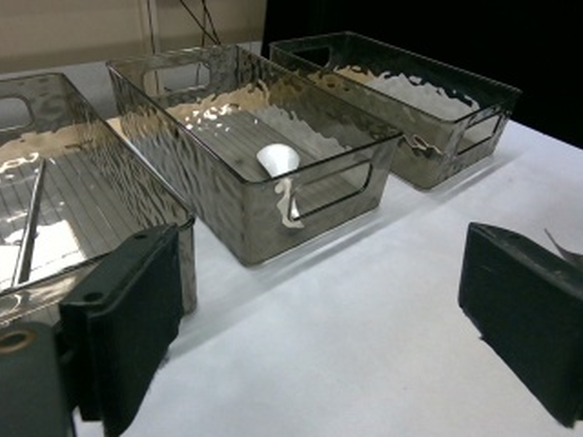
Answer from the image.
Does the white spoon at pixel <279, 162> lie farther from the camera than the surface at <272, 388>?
Yes
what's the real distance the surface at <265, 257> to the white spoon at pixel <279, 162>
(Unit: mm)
117 millimetres
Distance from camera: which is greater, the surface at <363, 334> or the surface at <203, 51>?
The surface at <203, 51>
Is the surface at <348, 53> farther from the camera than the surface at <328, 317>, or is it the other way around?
The surface at <348, 53>
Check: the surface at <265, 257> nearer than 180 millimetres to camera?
No
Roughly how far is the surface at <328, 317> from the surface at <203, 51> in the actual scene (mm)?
339 millimetres
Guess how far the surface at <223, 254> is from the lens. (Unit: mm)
303 millimetres
